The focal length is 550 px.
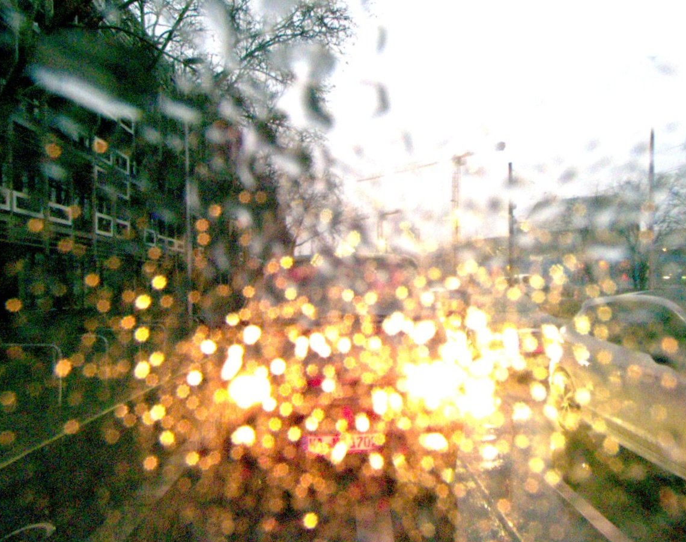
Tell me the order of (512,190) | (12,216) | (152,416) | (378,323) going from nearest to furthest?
(378,323)
(152,416)
(12,216)
(512,190)

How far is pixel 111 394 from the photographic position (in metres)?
9.07

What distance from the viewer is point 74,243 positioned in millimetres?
26641

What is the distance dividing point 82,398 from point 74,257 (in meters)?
22.8

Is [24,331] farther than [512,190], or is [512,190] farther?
[512,190]

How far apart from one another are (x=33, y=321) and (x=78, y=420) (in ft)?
67.0

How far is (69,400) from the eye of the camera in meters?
8.53

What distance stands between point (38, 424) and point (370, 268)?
4.94 m

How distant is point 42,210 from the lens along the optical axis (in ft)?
78.3

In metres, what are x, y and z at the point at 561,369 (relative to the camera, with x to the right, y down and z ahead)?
(2.24, 1.01, 5.47)

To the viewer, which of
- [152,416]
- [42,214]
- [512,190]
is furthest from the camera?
[512,190]

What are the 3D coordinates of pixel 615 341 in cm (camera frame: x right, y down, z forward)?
(242, 63, 473)

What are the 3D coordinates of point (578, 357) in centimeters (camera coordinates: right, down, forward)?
(229, 84, 519)

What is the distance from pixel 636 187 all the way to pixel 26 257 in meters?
69.0

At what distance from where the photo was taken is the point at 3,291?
23.7m

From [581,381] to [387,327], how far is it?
187 cm

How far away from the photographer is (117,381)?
10395mm

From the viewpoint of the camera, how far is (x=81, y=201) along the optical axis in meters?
30.4

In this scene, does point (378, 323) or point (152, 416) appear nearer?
point (378, 323)

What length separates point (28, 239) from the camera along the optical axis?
22464 millimetres

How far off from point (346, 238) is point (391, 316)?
57.4 metres

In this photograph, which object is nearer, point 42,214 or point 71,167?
point 42,214

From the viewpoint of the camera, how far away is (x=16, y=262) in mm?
23740
